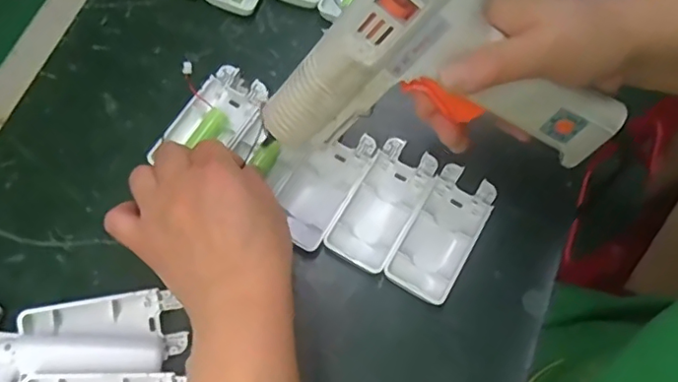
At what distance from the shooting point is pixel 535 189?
42.1 cm

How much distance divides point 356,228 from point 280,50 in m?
0.16

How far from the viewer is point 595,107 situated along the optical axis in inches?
12.66

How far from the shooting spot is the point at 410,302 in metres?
0.39

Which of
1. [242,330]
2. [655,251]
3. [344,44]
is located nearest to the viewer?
[242,330]

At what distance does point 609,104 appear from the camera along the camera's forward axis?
0.32 meters

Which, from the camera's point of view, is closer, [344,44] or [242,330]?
[242,330]

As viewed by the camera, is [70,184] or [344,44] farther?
[70,184]

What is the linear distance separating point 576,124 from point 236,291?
21.3 cm

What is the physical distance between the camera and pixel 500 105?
12.96 inches

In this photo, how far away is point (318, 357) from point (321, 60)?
19.0 centimetres

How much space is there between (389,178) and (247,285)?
0.15m

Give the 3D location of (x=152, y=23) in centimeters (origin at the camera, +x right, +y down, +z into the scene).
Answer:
(-15.2, -13.6, 46.4)

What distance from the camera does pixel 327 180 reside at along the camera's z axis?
418 mm

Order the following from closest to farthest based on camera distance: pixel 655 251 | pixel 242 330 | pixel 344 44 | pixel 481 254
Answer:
pixel 242 330
pixel 344 44
pixel 481 254
pixel 655 251

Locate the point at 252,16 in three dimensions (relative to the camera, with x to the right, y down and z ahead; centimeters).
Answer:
(-7.0, -14.2, 46.5)

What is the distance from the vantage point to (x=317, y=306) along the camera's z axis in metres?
0.38

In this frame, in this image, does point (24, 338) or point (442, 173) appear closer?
point (24, 338)

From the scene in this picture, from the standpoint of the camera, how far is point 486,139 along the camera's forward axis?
42.3 centimetres

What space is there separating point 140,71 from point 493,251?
30.1cm

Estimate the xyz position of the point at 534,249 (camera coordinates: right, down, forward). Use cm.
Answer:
(13.9, 4.2, 40.7)

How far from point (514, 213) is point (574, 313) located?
166 mm

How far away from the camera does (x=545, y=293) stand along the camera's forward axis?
0.39m
